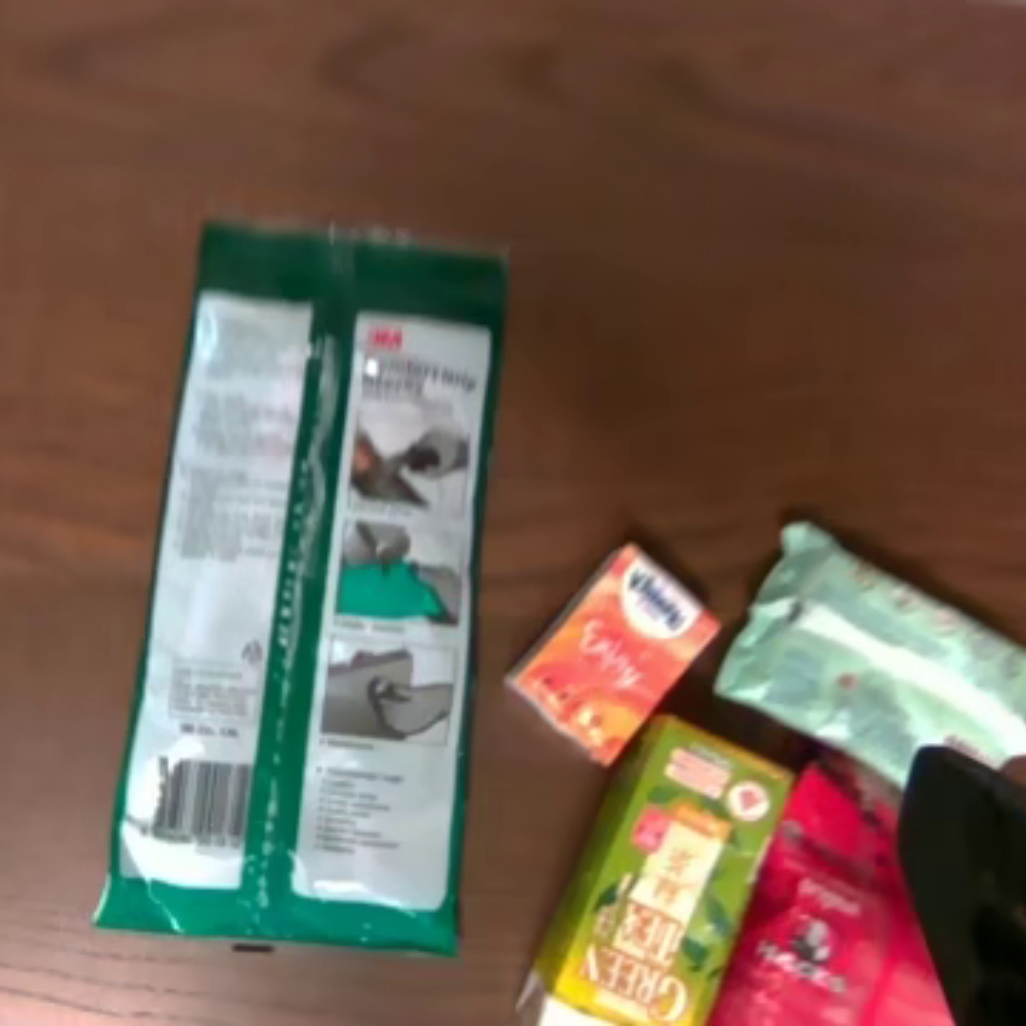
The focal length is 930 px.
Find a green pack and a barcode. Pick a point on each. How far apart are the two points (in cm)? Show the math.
Green pack: at (642, 930), depth: about 34.3 cm
Barcode: at (200, 816), depth: about 35.5 cm
Offset in the image plane: about 17.1 cm
Depth offset = 35.5 - 34.3 = 1.2 cm
Straight-line distance = sqrt(offset in the image plane^2 + depth offset^2) = sqrt(17.1^2 + 1.2^2) = 17.1 cm
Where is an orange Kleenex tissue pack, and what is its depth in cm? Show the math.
Position in the image: (631, 631)
Edge pixels: (554, 726), (674, 581)
Size in the image = sqrt((674 - 554)^2 + (726 - 581)^2) = 188 px
True size: about 7.7 cm
Distance = focal length * true size / size in the image = 930 * 7.7 / 188 = 38.1 cm
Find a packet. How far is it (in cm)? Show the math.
Position in the image: (289, 796)
Edge pixels: (275, 938), (326, 236)
Size in the image = sqrt((326 - 275)^2 + (938 - 236)^2) = 704 px
True size: about 29.8 cm
Distance = focal length * true size / size in the image = 930 * 29.8 / 704 = 39.4 cm
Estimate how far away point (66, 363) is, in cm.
40.9
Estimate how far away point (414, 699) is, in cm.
37.3
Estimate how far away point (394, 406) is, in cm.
39.9
